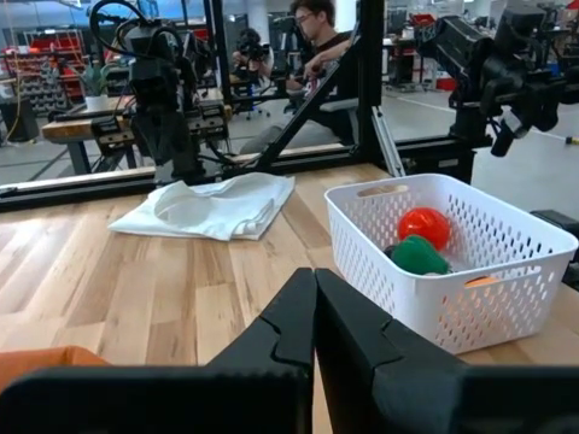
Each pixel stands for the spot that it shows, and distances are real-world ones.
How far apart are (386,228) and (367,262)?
116 millimetres

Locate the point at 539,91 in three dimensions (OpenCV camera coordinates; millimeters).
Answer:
(421, -212, 660)

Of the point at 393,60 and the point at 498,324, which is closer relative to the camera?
the point at 498,324

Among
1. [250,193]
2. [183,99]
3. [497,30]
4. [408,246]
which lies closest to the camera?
[408,246]

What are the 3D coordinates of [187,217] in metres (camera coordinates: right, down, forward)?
(-0.146, 0.001, 0.559)

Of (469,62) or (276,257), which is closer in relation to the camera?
(276,257)

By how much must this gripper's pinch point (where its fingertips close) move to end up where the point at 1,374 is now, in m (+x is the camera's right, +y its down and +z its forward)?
(-0.214, 0.092, 0.163)

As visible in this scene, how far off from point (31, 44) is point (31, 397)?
17.749ft

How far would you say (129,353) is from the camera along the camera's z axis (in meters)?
0.335

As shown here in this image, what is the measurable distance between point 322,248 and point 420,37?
0.773 metres

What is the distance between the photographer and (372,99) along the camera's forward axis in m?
0.760

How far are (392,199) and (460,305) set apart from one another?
0.618ft

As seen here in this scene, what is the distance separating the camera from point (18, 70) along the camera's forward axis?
422.6cm

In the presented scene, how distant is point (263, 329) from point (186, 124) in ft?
1.705

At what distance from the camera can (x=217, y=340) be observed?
34.6 centimetres

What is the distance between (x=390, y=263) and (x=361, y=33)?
55.2 centimetres

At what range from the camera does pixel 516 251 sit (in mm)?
360

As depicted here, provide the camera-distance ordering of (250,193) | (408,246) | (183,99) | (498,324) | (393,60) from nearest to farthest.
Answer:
(498,324) → (408,246) → (183,99) → (250,193) → (393,60)

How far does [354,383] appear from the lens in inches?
2.68

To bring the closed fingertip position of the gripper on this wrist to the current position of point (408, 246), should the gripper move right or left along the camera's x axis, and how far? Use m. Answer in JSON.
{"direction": "right", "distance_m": 0.109}

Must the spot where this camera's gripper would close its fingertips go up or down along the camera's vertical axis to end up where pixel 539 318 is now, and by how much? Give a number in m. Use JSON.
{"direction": "down", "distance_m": 0.060}

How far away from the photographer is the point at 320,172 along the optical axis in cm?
76.3

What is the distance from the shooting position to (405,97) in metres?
4.777

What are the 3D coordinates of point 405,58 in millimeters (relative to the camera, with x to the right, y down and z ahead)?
(1405, -1917, 4738)

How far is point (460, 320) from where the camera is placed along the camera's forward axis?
28.6cm

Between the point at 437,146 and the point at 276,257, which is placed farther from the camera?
the point at 437,146

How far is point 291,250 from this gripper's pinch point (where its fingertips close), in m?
0.380
